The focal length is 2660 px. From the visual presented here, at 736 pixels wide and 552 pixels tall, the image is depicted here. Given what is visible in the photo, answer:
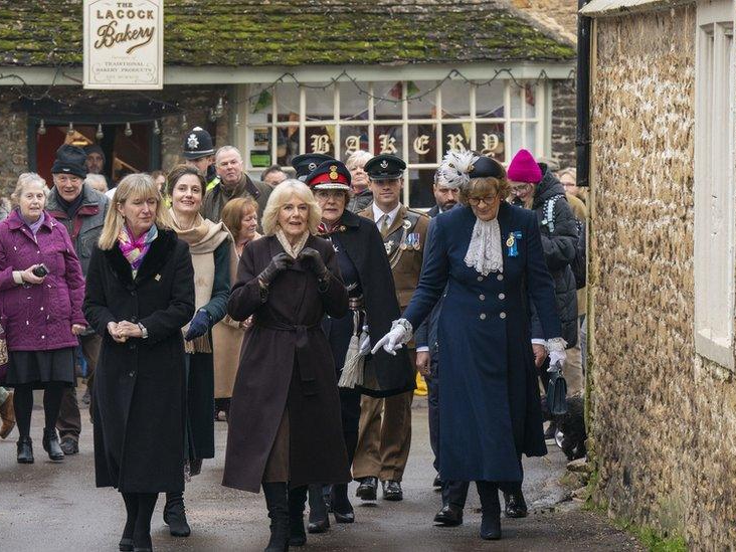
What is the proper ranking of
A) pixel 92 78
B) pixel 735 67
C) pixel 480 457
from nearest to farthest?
1. pixel 735 67
2. pixel 480 457
3. pixel 92 78

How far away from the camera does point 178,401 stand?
1343cm

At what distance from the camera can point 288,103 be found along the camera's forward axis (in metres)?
30.5

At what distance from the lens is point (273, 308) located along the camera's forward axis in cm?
1334

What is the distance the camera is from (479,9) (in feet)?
104

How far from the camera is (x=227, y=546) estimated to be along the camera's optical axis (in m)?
13.6

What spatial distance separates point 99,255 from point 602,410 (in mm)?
3240

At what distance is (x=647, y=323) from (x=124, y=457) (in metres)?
2.71

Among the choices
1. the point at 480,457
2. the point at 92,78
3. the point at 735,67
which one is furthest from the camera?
the point at 92,78

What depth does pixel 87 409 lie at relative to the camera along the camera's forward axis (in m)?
23.4

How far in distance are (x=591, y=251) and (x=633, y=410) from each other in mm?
1741

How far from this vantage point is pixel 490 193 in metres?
13.9

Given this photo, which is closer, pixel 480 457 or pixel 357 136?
pixel 480 457

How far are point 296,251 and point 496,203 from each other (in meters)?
1.18

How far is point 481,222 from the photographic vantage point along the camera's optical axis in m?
14.0

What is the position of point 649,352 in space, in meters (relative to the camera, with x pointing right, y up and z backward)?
(1.41, -0.38, -13.31)

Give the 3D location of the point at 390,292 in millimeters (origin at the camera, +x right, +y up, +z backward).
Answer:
(124, -88, -14583)

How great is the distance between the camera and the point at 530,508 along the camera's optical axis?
50.6ft

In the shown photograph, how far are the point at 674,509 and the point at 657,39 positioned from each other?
2.31m

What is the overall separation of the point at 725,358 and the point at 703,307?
824 mm

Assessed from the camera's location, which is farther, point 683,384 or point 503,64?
point 503,64

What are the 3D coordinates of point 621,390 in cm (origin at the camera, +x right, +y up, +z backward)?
(136, -61, -1425)
